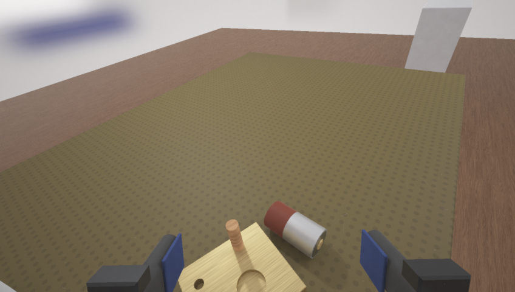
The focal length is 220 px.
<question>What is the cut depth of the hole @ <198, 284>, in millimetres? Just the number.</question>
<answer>9</answer>
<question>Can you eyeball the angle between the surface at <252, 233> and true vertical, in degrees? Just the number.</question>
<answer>90</answer>
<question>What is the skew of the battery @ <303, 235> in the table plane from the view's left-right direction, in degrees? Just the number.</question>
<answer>41</answer>
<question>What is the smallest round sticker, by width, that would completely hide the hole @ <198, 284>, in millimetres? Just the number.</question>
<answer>9</answer>
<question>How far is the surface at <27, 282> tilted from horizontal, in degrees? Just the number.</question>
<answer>0</answer>
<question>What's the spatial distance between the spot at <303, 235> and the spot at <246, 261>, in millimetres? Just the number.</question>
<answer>62</answer>
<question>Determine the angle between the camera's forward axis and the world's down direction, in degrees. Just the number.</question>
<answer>52</answer>
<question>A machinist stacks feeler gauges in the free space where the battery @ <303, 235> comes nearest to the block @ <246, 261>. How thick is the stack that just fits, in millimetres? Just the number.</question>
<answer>13</answer>
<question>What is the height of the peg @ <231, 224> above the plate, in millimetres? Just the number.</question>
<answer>35</answer>
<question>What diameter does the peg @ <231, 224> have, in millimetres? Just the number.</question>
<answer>11</answer>
